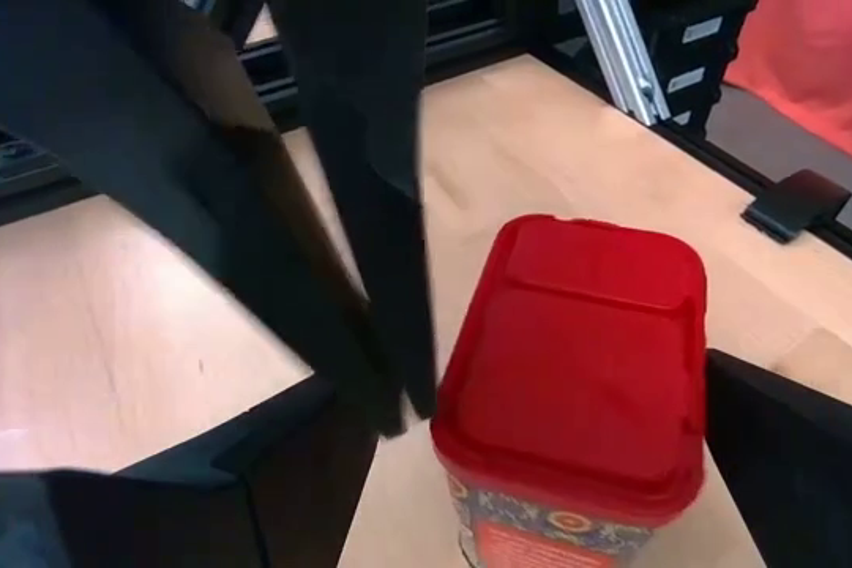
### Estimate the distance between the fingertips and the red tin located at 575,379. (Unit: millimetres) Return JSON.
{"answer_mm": 19}

